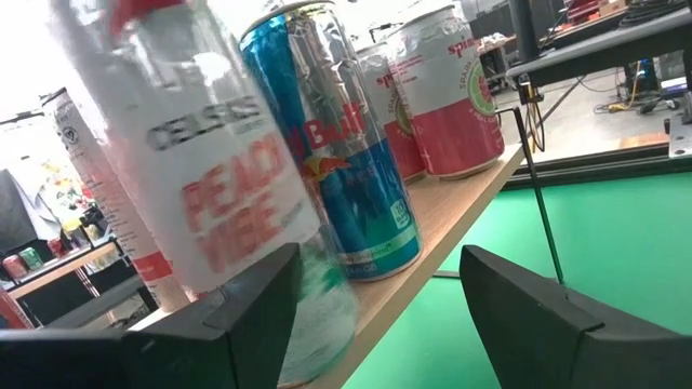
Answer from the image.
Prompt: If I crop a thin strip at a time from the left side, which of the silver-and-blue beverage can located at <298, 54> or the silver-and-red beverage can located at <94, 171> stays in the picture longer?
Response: the silver-and-blue beverage can

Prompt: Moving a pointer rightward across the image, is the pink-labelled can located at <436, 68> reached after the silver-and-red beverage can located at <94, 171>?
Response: yes

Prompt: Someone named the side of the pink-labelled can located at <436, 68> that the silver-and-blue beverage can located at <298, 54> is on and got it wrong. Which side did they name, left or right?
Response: right

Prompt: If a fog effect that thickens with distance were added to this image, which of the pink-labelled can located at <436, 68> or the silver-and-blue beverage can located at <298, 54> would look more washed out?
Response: the pink-labelled can

